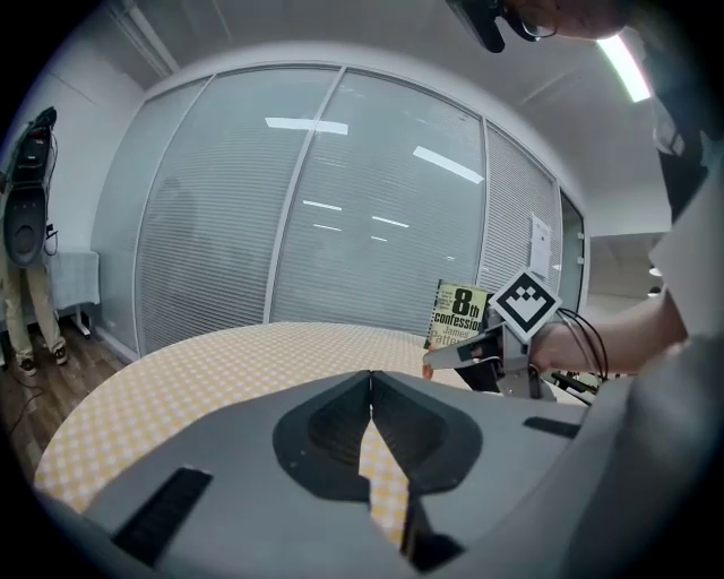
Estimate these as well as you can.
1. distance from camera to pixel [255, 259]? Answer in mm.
Roughly 729 millimetres.
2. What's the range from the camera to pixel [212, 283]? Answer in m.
Roughly 0.700 metres.
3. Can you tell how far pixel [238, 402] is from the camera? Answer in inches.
Roughly 7.3 inches.
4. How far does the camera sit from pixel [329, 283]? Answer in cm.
Roughly 79.8 centimetres.
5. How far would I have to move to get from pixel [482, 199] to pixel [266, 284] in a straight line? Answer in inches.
Roughly 52.5 inches.
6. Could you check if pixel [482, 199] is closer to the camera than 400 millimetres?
No.
